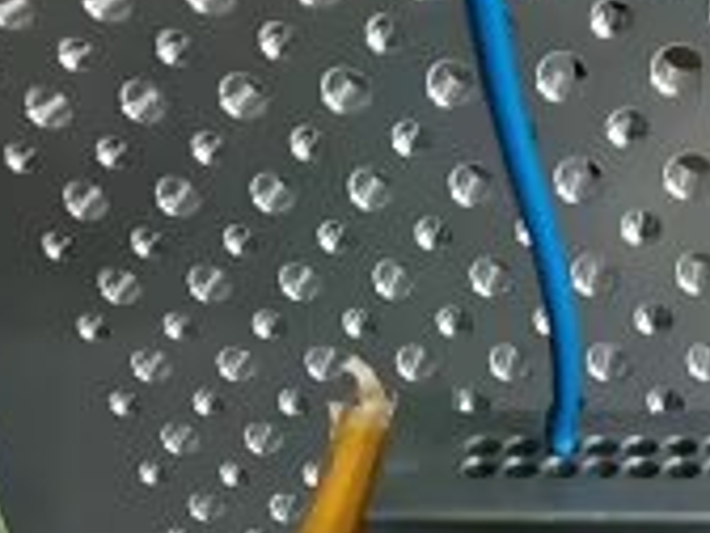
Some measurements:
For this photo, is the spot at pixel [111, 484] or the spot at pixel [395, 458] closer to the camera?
the spot at pixel [395, 458]
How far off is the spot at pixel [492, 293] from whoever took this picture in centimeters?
25 cm
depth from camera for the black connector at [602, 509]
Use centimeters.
11 cm
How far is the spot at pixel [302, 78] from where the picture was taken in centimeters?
23 cm
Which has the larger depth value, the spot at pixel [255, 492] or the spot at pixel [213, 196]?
the spot at pixel [255, 492]
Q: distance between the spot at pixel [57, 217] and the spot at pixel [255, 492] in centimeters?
8 cm
